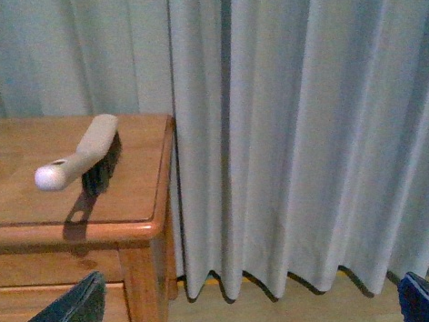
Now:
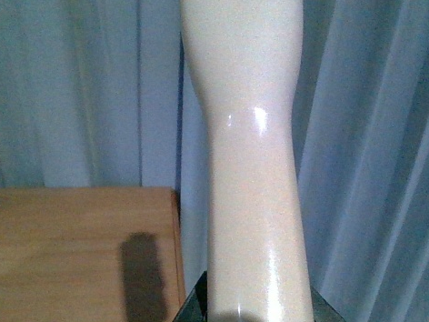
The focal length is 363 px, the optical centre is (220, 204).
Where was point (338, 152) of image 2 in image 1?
[345, 64]
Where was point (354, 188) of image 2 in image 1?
[363, 104]
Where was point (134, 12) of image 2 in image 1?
out of view
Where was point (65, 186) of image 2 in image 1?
[63, 114]
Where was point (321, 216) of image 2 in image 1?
[330, 141]
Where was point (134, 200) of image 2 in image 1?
[129, 124]
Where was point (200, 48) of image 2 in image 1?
out of view
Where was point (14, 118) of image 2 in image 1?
[8, 42]
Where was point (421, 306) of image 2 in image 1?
out of view
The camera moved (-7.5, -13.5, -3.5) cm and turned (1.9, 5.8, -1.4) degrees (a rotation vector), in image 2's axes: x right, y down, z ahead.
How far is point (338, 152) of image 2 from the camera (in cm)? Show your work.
Match in image 1: (345, 64)
Lens distortion: small
Corrected for the turn = (345, 64) rotated by (-1.9, -5.8, 1.4) degrees = (307, 84)
Disparity in y = 84 - 152 = -68 px
Pixels from centre = 84 - 204 = -120 px
Depth = (focal length × move down - pixels from centre × move ahead) / disparity = (363 × (-13.5) - (-120) × (-3.5)) / (-68) = (-4900.5 - 420) / (-68) = -5320.5 / (-68) = 78.2 cm
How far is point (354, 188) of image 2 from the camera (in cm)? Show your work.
Match in image 1: (363, 104)
Lens distortion: small
Corrected for the turn = (363, 104) rotated by (-1.9, -5.8, 1.4) degrees = (323, 123)
Disparity in y = 123 - 188 = -65 px
Pixels from centre = 123 - 204 = -81 px
Depth = (focal length × move down - pixels from centre × move ahead) / disparity = (363 × (-13.5) - (-81) × (-3.5)) / (-65) = (-4900.5 - 283.5) / (-65) = -5184 / (-65) = 79.8 cm
